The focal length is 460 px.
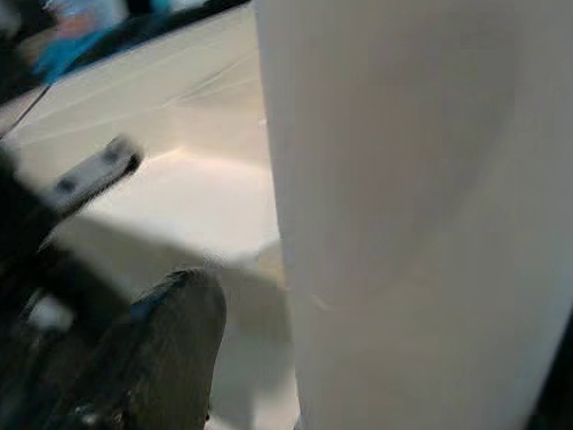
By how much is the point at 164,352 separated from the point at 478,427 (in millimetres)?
45

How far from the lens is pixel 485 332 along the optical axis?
2.21 inches

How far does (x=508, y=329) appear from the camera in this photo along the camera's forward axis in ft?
0.18

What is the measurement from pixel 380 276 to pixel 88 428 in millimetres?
39

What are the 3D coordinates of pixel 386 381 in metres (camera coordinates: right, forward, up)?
(0.014, 0.063, -0.023)

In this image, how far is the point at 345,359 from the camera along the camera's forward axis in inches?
2.54

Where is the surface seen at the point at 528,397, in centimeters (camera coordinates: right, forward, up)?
(3.4, 6.3, -2.5)

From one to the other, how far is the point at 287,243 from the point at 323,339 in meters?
0.01

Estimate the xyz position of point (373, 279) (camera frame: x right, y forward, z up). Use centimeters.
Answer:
(1.1, 5.7, -0.8)

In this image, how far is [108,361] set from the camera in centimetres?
6.3

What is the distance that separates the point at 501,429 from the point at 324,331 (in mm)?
28

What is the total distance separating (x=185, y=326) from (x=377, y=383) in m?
0.03

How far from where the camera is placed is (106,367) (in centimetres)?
6.2

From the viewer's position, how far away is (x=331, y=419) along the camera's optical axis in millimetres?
72

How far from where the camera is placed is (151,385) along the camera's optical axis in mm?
63

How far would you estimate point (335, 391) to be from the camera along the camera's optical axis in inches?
2.69

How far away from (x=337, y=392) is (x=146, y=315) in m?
0.03

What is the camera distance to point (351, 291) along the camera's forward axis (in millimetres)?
59
